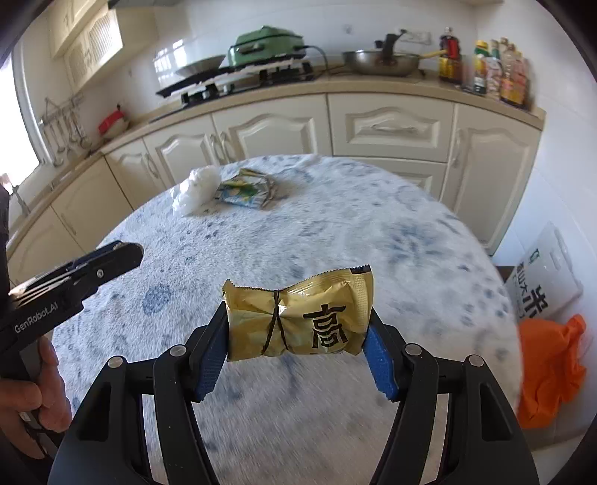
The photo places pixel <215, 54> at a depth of 35.4 in.
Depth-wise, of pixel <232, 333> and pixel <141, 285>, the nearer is pixel <232, 333>.
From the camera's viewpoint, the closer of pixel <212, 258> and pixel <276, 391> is pixel <276, 391>.
